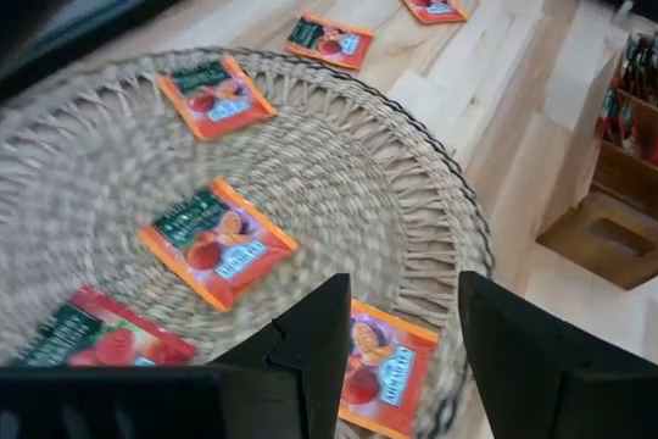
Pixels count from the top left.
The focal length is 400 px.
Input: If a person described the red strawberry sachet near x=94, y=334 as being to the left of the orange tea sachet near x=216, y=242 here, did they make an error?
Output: no
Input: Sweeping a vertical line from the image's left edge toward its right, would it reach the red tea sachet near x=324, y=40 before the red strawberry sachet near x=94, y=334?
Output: no
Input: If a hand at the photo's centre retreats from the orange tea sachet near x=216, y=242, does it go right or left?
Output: right
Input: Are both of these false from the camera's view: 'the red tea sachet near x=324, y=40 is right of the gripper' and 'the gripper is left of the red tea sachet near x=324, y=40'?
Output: yes
